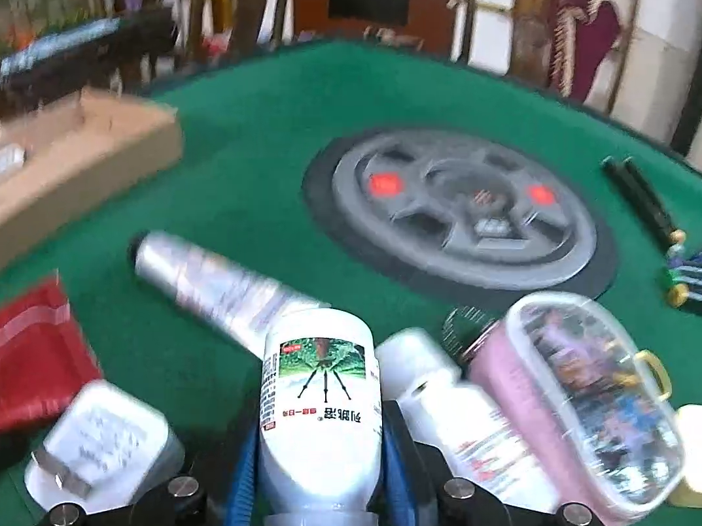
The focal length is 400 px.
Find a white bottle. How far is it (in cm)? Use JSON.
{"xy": [319, 396], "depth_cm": 9.9}
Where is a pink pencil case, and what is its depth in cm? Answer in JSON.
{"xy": [559, 363], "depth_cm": 12.5}
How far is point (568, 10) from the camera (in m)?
0.704
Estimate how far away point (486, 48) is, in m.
1.701
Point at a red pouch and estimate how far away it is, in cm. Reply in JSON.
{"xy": [10, 372], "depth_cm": 12.8}
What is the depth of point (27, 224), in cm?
20.5
